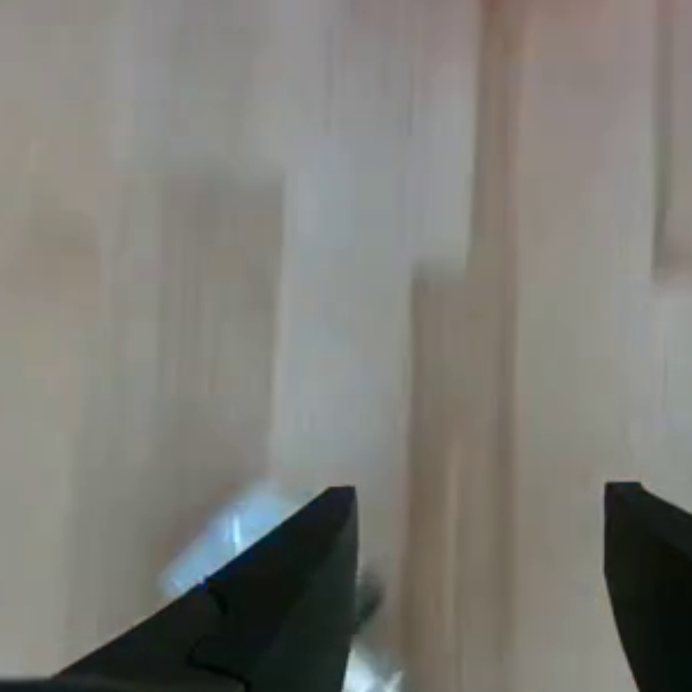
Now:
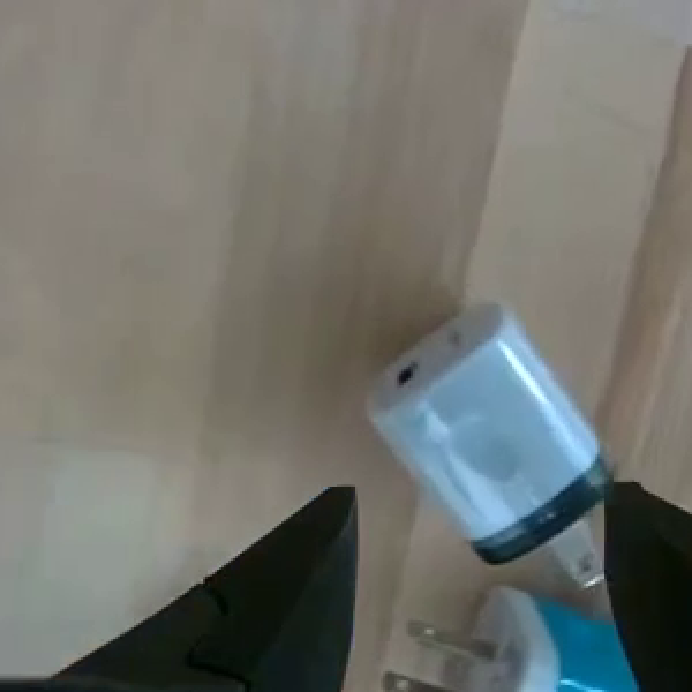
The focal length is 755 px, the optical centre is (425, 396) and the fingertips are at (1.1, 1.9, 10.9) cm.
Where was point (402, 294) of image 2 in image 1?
[215, 482]
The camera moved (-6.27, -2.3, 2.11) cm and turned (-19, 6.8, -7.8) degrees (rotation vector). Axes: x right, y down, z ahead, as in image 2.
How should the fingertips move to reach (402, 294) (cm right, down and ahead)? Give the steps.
Match in image 1: (215, 482)
Lens distortion: small
With the camera's turn undone = (215, 482) rotated by (19, -6.8, 7.8) degrees = (115, 189)
Shift in x = 115 − 402 = -287 px
Pixels from centre = 115 − 425 = -310 px
Depth = (focal length × move right − pixels from centre × move ahead) / shift = (755 × (-6.27) − (-310) × 2.11) / (-287) = (-4733.85 − (-654.1)) / (-287) = -4079.75 / (-287) = 14.2 cm
Right of the camera = (x − centre x) × depth / focal length = (402 − 425) × 14.2 / 755 = -0.4 cm
Down from the camera = (y − centre y) × depth / focal length = (294 − 396) × 14.2 / 755 = -1.9 cm
Offset = (right, down, depth) − fingertips = (-0.4, -1.9, 14.2) − (1.1, 1.9, 10.9) = (-1.5, -3.8, 3.3) cm
Between the fingers? no
